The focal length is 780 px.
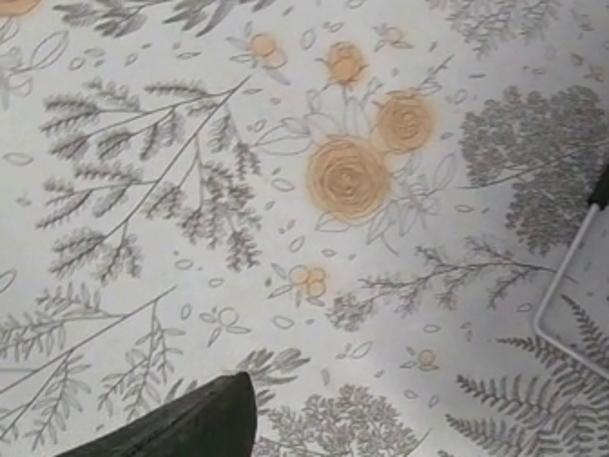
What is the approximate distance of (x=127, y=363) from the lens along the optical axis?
351mm

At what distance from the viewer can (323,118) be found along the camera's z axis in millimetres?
381

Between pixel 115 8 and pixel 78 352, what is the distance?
0.149m

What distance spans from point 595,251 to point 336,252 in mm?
140

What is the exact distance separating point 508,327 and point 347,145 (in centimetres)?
11.9

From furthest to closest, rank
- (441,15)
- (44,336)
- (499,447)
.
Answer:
(441,15) → (499,447) → (44,336)

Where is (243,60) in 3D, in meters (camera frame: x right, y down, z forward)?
(-0.025, -0.075, 0.379)

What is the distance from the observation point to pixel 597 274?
394mm

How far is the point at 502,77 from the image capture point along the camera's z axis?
1.314 feet

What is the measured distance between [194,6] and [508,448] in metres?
0.254

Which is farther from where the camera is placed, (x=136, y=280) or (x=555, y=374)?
(x=555, y=374)

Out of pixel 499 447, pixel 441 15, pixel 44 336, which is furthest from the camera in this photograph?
pixel 441 15

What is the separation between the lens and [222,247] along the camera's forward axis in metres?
0.364

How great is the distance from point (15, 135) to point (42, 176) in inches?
0.77

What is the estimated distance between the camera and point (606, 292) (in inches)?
15.49

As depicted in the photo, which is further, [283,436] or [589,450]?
[589,450]

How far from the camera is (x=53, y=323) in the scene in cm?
34.9

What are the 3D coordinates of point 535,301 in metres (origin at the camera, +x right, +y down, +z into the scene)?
(0.118, 0.037, 0.386)

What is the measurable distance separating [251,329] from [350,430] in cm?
6.5

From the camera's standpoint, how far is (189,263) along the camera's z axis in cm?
36.1

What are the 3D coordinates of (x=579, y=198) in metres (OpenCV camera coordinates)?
(0.145, -0.017, 0.399)

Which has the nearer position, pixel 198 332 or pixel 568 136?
pixel 198 332

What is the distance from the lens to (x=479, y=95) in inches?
15.63
